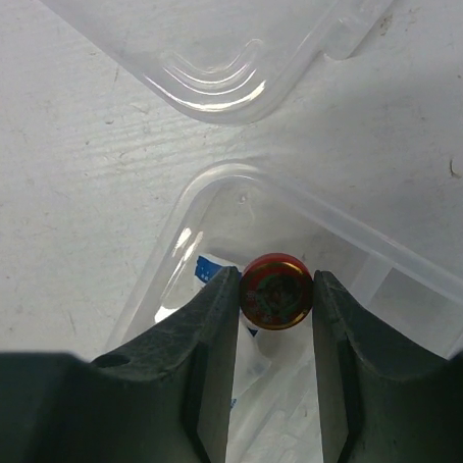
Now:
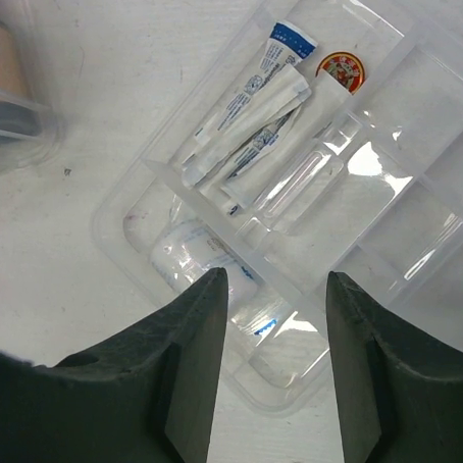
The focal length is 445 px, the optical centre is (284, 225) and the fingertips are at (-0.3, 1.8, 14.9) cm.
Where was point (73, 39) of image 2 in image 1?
out of view
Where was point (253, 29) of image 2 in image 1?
[169, 267]
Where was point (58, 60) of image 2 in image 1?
out of view
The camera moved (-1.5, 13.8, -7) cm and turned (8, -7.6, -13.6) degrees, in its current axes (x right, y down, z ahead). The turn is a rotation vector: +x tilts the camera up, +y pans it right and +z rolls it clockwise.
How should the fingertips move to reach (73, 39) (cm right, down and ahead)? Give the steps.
Match in image 1: out of view, so can't triangulate
Depth ≈ 27.7 cm
Right of the camera ≈ -13.3 cm
Down from the camera ≈ -11.8 cm
From the fingertips = (right, down, depth) − fingertips = (-13.3, -11.8, 27.7) − (-0.3, 1.8, 14.9) = (-13.0, -13.6, 12.8) cm
Between the fingers? no
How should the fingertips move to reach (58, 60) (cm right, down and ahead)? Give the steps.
Match in image 1: out of view, so can't triangulate
Depth ≈ 28.0 cm
Right of the camera ≈ -14.4 cm
Down from the camera ≈ -10.5 cm
From the fingertips = (right, down, depth) − fingertips = (-14.4, -10.5, 28.0) − (-0.3, 1.8, 14.9) = (-14.1, -12.3, 13.1) cm
Between the fingers? no
